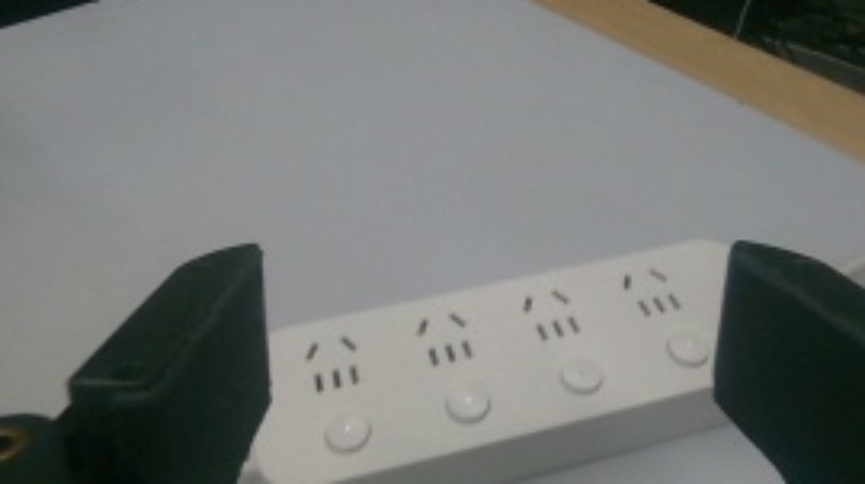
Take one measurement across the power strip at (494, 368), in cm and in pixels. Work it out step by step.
Real span ≈ 6.9 cm
Opposite edges: (478, 290), (517, 475)
Span in pixels = √((517 − 478)² + (475 − 290)²) = 189 px
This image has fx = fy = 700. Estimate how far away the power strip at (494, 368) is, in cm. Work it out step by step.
Depth = focal length × real span ÷ span in pixels = 700 × 6.9 ÷ 189 = 25.6 cm
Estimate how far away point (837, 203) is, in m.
0.35
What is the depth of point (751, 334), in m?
0.09
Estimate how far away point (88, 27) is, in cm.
49.4
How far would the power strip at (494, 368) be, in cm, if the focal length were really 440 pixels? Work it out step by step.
Depth = focal length × real span ÷ span in pixels = 440 × 6.9 ÷ 189 = 16.1 cm
